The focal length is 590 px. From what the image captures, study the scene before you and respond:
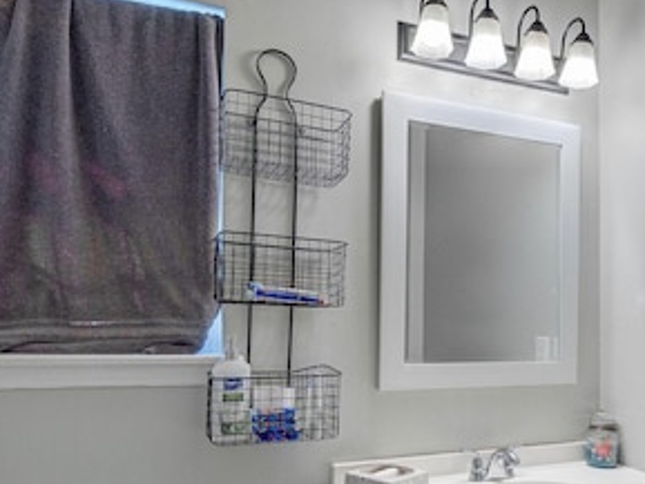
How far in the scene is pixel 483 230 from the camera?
1747mm

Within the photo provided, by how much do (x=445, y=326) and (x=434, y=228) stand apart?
29 centimetres

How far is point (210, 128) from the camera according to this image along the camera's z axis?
1536mm

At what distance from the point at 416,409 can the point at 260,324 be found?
50 centimetres

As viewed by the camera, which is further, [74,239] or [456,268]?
[456,268]

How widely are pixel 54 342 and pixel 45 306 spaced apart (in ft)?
0.27

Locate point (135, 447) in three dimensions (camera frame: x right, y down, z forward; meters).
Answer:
(-0.43, 0.49, 1.42)

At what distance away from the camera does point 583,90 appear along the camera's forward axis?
188 centimetres

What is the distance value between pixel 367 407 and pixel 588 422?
2.53 ft

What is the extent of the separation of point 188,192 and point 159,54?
0.34 m

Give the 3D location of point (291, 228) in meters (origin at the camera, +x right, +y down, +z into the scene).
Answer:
(-0.07, -0.02, 1.58)

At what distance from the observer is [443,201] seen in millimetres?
1699

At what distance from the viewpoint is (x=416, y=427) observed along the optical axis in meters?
1.61

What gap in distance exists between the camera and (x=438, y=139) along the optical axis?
5.62ft

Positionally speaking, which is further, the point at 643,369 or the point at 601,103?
the point at 601,103

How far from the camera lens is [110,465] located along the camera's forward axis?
1405mm

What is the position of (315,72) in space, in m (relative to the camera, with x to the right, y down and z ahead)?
(0.00, -0.44, 1.67)

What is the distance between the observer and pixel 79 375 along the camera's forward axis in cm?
140

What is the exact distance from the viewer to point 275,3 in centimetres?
167

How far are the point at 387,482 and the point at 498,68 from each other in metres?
1.22

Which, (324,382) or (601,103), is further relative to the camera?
(601,103)
